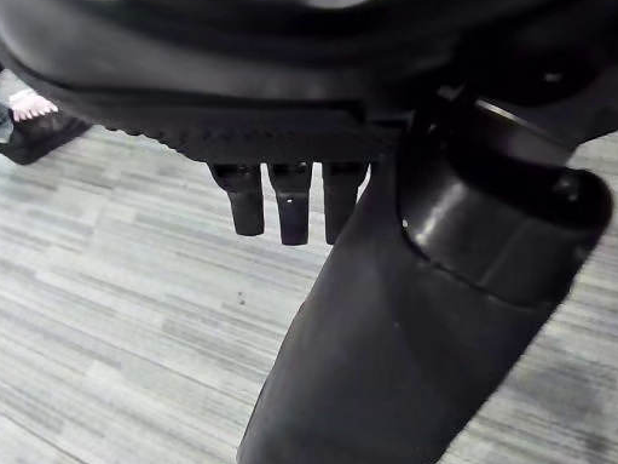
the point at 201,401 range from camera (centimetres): 63.6
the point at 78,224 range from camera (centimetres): 82.5
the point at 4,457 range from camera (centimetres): 69.2
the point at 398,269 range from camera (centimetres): 6.0
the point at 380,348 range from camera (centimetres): 6.9
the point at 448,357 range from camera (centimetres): 6.2
